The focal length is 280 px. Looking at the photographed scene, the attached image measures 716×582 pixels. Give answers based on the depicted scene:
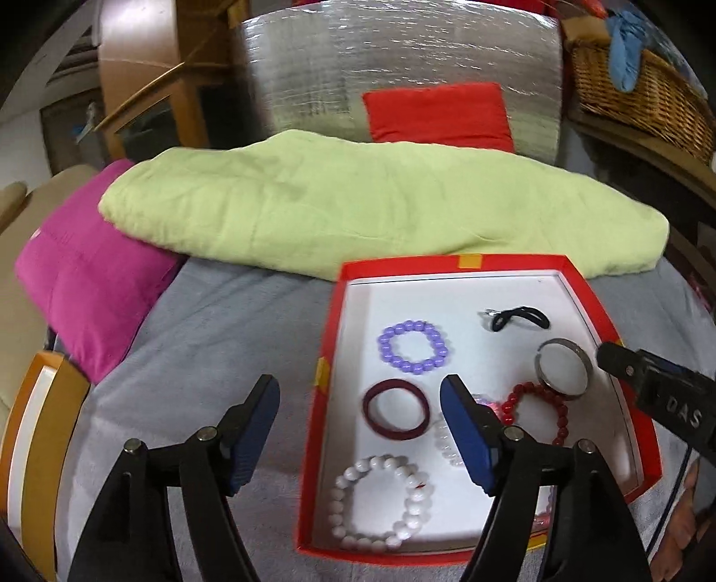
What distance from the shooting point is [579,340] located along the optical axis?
0.660 ft

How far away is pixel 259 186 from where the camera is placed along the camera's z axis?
279 millimetres

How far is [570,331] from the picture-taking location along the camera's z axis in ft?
0.690

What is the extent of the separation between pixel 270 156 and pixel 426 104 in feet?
1.552

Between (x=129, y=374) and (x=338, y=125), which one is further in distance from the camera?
(x=338, y=125)

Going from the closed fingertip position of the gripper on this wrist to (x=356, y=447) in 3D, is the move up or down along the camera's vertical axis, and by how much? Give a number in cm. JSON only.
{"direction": "down", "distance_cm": 6.3}

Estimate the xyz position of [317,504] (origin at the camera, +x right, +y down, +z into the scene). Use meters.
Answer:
(-0.026, 0.128, 0.144)

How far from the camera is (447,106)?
22.34 inches

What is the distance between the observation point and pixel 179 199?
0.258 meters

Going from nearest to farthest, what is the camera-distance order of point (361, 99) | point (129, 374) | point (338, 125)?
point (129, 374) < point (361, 99) < point (338, 125)

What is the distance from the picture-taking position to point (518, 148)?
25.05 inches

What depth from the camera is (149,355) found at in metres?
0.258

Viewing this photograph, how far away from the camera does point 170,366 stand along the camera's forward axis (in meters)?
0.246

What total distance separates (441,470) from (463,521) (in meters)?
0.041

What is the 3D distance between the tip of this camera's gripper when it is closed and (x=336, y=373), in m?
0.094

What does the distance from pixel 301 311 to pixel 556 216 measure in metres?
0.344

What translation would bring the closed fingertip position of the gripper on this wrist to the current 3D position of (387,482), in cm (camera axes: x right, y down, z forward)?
(2.0, 8.0, 2.3)

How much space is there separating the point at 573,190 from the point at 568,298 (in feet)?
0.614

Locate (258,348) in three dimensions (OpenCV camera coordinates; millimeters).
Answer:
(-97, 40, 256)

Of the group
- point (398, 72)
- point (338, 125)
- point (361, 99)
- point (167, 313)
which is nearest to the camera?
point (167, 313)

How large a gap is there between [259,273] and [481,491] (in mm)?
328

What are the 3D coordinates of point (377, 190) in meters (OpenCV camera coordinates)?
(0.022, -0.133, 0.293)

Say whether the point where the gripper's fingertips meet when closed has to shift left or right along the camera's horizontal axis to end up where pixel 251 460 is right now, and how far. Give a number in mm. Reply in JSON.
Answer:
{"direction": "left", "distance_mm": 34}

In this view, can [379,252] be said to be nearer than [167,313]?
Yes

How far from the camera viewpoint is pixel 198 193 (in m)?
0.262

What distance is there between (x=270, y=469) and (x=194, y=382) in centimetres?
12.2

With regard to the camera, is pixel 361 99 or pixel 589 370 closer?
pixel 589 370
